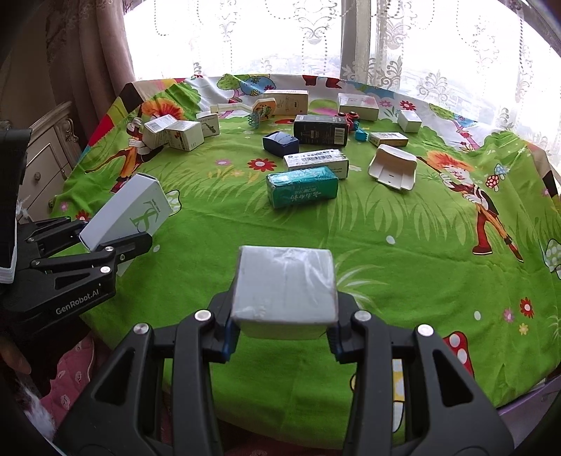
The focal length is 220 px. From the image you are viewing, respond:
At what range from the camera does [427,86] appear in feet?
1.31

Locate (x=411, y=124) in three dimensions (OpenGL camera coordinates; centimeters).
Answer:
(27.7, 20.3, -37.5)

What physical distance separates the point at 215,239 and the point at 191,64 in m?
0.64

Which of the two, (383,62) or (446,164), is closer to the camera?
(446,164)

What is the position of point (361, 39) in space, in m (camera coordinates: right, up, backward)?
(0.201, 0.461, -0.387)

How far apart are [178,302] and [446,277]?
0.24 m

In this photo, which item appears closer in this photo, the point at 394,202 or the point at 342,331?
the point at 342,331

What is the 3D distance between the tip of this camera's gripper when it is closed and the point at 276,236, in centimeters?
7.2

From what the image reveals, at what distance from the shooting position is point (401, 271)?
16.6cm

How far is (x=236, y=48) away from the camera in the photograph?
0.47 m

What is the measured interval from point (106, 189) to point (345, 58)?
0.61 metres

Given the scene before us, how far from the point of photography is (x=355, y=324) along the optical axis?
0.07 meters

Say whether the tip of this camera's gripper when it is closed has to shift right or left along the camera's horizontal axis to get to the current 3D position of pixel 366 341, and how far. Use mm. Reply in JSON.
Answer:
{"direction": "right", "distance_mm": 28}

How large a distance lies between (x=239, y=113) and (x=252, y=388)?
51.0 cm

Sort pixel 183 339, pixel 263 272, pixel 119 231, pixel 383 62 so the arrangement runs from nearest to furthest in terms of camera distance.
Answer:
pixel 183 339, pixel 263 272, pixel 119 231, pixel 383 62

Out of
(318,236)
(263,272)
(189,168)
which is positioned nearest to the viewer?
(263,272)

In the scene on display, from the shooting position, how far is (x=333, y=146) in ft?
1.05

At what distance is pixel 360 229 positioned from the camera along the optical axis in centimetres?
20.2

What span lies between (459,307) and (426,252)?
66 mm

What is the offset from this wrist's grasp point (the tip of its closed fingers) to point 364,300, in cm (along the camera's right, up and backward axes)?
(6.1, -2.7, -2.0)

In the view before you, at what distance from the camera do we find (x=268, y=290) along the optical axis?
0.08 meters

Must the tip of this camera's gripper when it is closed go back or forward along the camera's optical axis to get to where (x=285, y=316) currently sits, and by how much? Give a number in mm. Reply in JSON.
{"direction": "back", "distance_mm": 55}

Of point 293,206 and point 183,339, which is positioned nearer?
point 183,339

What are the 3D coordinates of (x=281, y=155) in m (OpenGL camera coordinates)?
(-0.003, 0.087, -0.294)

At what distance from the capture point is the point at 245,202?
0.23 meters

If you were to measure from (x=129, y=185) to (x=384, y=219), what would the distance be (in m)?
0.25

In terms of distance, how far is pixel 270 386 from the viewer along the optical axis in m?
0.11
